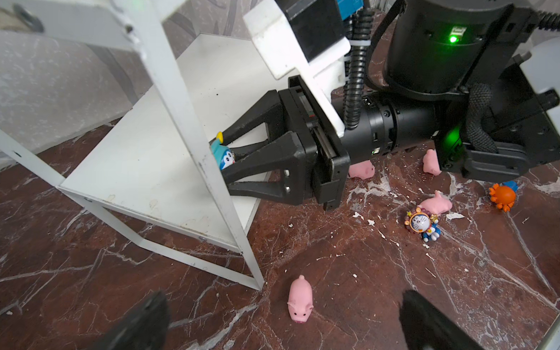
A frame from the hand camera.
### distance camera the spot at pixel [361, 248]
Maybe 14.2in.

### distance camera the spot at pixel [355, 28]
Maybe 5.3in.

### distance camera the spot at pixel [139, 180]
Maybe 9.7in.

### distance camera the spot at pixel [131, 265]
Maybe 14.5in.

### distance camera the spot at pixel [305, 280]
Maybe 12.8in.

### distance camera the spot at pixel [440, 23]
Maybe 5.2in.

